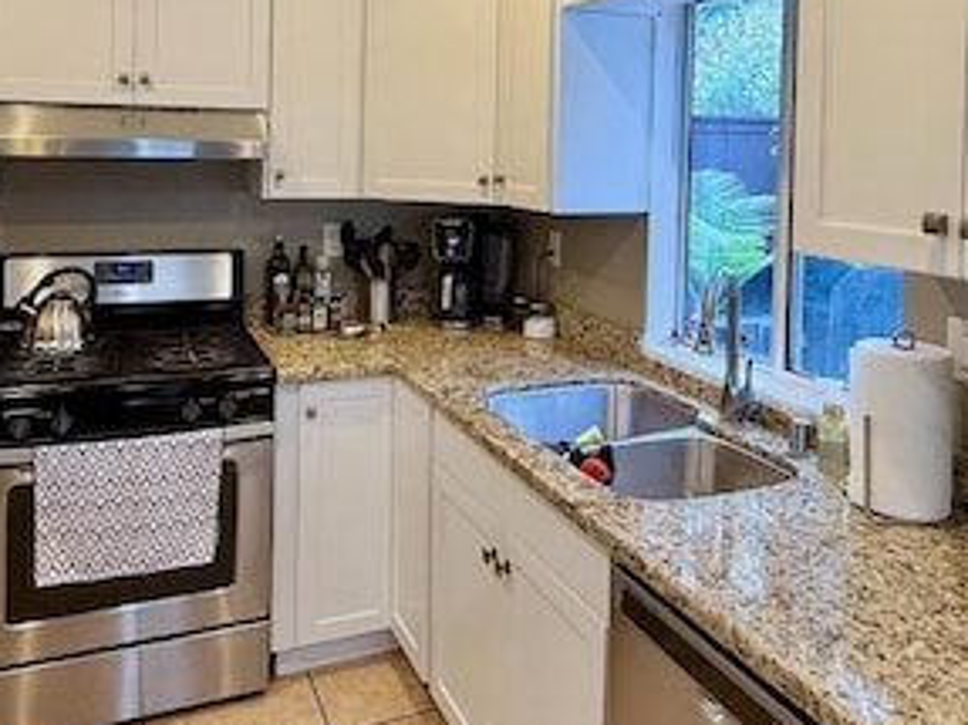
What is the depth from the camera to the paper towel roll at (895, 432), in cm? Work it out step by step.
Opposite edges: (901, 338), (901, 522)
Actual size across the line of sight ≈ 31.4 cm
Size in the image = 522 - 338 = 184 px
Focal length ≈ 940 px
Depth = focal length * actual size / size in the image = 940 * 31.4 / 184 = 160.4 cm
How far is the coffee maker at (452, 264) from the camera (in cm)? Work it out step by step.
Opposite edges: (454, 214), (455, 326)
Actual size across the line of sight ≈ 39.0 cm
Size in the image = sqrt((455 - 454)^2 + (326 - 214)^2) = 112 px
Depth = focal length * actual size / size in the image = 940 * 39.0 / 112 = 327.3 cm
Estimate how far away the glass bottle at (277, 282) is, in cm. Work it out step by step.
Opposite edges: (278, 238), (276, 325)
Actual size across the line of sight ≈ 29.5 cm
Size in the image = sqrt((278 - 276)^2 + (325 - 238)^2) = 87 px
Depth = focal length * actual size / size in the image = 940 * 29.5 / 87 = 318.7 cm
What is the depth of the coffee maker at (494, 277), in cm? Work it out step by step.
Opposite edges: (496, 219), (490, 322)
Actual size across the line of sight ≈ 36.4 cm
Size in the image = sqrt((496 - 490)^2 + (322 - 219)^2) = 103 px
Depth = focal length * actual size / size in the image = 940 * 36.4 / 103 = 332.2 cm
